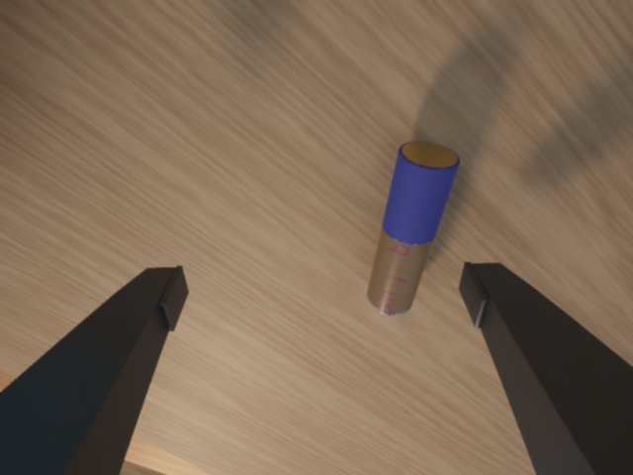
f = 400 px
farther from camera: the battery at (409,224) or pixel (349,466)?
Pixel (349,466).
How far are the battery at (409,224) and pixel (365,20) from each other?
4.6 cm.
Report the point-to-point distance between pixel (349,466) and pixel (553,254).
16.5 cm.
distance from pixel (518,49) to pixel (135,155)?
10.1 cm.
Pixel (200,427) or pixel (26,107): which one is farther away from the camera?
Pixel (200,427).
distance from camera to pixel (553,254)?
11.4 cm.
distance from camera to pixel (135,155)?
11.7 cm.
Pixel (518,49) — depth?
8.5 cm.
